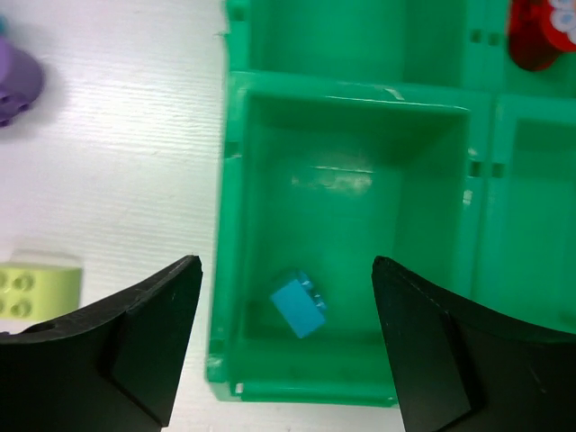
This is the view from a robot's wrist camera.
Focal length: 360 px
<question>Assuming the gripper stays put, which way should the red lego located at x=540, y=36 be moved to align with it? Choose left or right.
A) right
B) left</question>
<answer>B) left</answer>
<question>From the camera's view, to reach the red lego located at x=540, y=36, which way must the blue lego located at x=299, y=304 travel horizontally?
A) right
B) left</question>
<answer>A) right</answer>
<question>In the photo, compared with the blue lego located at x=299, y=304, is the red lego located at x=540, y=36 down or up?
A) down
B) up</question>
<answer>B) up</answer>
